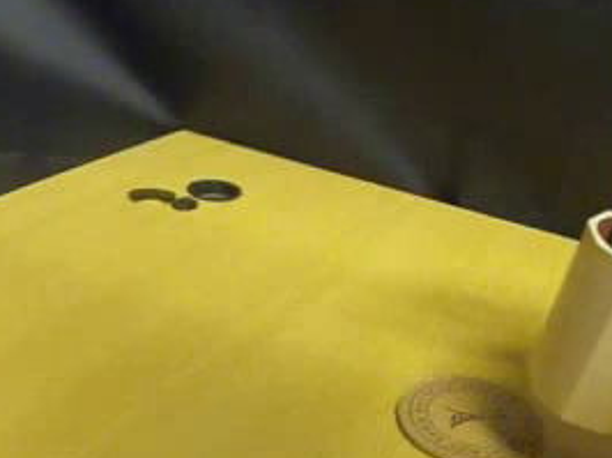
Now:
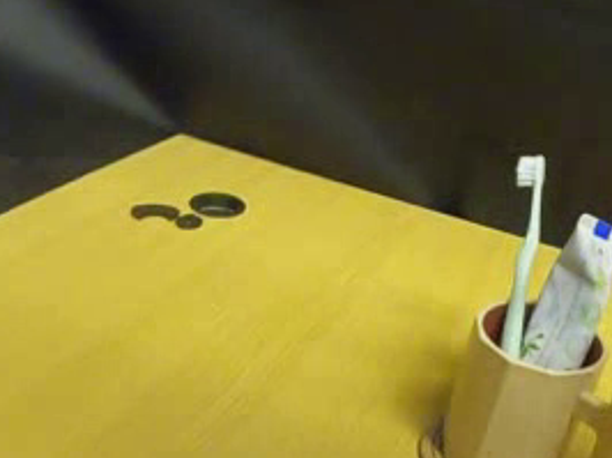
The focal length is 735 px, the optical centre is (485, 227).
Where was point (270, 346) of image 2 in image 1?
[256, 314]
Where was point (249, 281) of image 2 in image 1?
[246, 263]
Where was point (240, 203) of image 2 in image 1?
[236, 189]
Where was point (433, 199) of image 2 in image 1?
[429, 187]
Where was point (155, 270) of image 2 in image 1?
[150, 249]
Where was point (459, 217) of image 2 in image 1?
[454, 205]
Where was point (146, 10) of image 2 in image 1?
[148, 5]
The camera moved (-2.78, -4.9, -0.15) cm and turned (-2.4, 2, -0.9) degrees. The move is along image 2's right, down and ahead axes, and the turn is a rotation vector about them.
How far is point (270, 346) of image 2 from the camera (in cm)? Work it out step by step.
Match in image 1: (256, 314)
Lens distortion: too large to triangulate
Depth: about 49.6 cm
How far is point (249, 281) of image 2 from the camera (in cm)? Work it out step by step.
Match in image 1: (246, 263)
Lens distortion: too large to triangulate
Depth: about 56.8 cm
